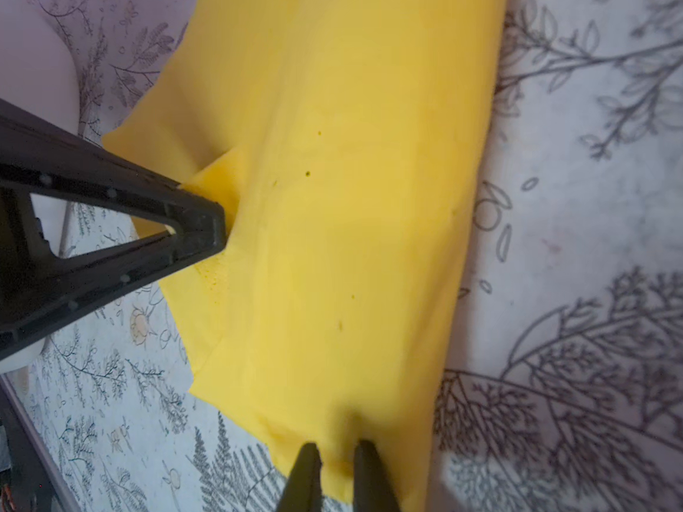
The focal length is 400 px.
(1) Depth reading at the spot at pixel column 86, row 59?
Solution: Roughly 215 millimeters from the viewpoint.
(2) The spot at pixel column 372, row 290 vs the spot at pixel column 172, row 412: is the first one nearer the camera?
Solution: Yes.
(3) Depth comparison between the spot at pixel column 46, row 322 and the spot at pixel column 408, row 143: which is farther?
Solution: The spot at pixel column 46, row 322 lies farther out.
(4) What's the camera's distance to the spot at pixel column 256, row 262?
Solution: Looks like 116 millimeters.
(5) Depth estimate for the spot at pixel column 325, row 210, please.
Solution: Around 97 millimeters.
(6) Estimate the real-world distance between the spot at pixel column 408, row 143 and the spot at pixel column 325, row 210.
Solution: roughly 26 millimeters
